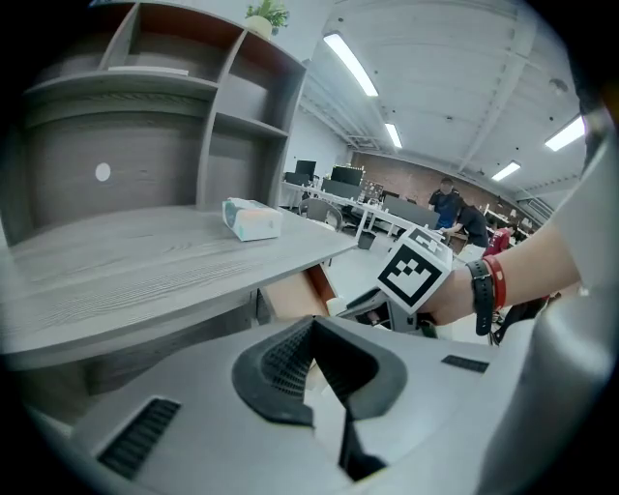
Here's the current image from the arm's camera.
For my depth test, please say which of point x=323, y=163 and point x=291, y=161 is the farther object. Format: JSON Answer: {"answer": "point x=323, y=163"}
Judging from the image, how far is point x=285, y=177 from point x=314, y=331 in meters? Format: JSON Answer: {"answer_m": 3.68}
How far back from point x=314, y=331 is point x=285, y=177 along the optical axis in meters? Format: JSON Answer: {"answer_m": 3.21}
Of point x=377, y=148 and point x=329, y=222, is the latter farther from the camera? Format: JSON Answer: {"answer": false}
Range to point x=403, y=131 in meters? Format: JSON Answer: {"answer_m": 2.73}
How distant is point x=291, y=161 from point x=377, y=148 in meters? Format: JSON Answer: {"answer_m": 2.99}
